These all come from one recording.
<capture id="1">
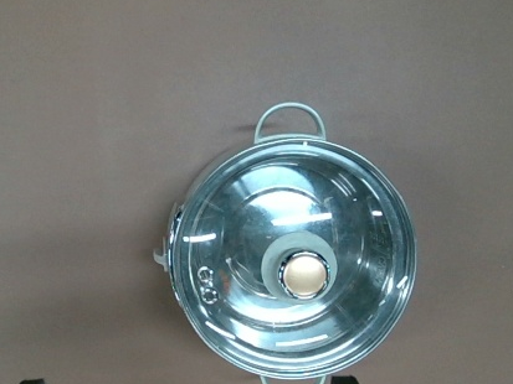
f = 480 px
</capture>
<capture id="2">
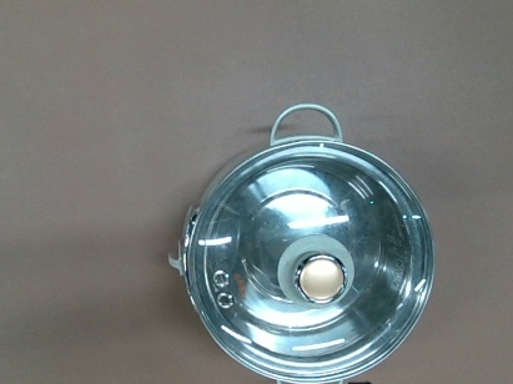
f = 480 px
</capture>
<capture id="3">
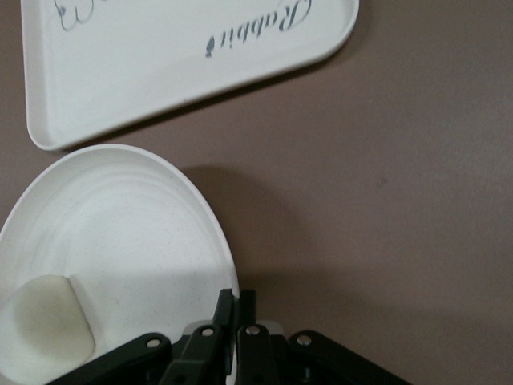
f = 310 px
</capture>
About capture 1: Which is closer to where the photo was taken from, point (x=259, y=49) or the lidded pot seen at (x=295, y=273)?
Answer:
the lidded pot seen at (x=295, y=273)
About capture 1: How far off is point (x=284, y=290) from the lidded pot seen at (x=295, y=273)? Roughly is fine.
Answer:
~20 mm
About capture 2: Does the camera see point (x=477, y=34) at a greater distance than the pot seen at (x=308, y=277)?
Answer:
yes
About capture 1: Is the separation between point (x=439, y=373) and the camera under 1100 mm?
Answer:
yes
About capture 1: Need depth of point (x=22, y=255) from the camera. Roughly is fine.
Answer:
~572 mm
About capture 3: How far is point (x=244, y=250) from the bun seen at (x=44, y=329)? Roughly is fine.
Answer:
~134 mm
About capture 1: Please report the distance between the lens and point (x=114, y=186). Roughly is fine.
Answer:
~577 mm
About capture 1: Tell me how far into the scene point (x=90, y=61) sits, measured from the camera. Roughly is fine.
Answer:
~566 mm
